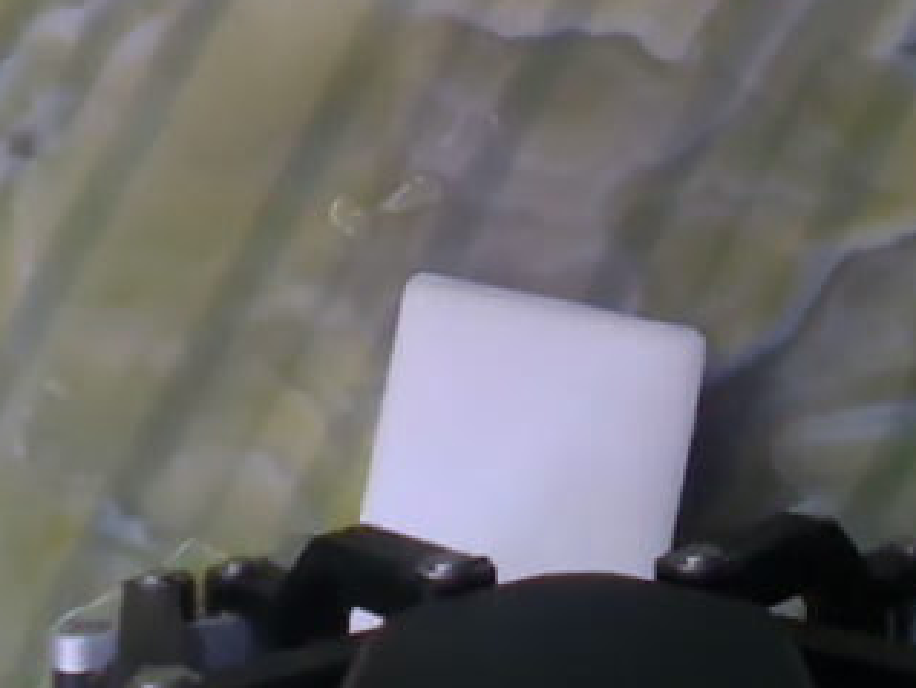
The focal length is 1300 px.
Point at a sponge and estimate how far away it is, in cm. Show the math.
Position in the image: (540, 418)
Endpoints: (382, 409), (684, 468)
Size in the image = √((684 - 382)² + (468 - 409)²) = 308 px
True size ≈ 6.8 cm
Distance from the camera = focal length · true size / size in the image = 1300 · 6.8 / 308 = 28.7 cm
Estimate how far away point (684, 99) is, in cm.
31.9
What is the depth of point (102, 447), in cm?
31.4
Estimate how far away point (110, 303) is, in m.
0.32
